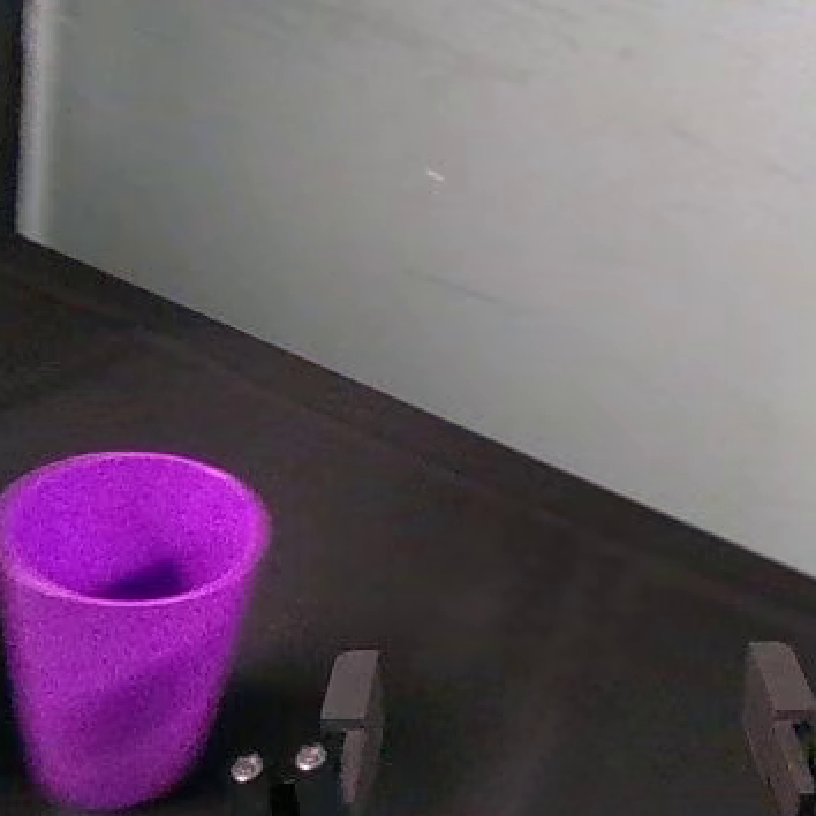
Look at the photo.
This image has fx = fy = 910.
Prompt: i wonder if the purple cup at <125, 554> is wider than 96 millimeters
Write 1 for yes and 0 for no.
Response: 0

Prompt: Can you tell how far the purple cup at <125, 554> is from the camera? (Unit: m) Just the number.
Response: 0.260

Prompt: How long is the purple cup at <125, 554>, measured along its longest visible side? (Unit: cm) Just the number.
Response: 9.6

